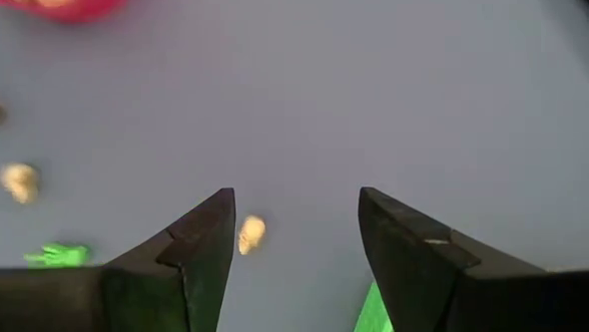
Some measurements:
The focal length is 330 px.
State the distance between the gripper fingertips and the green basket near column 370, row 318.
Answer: about 140 millimetres
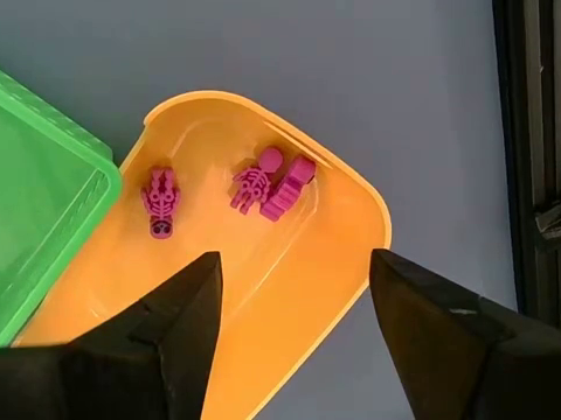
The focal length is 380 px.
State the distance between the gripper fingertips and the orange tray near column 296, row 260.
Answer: about 88 millimetres
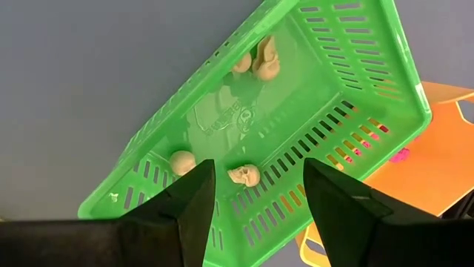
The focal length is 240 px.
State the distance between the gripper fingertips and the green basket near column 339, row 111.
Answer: about 96 millimetres
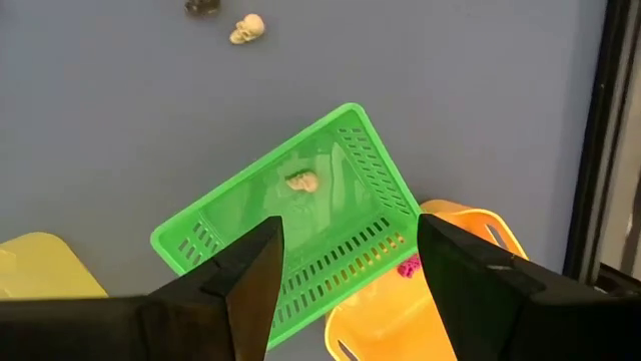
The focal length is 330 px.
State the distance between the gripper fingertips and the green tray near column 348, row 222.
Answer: about 163 millimetres
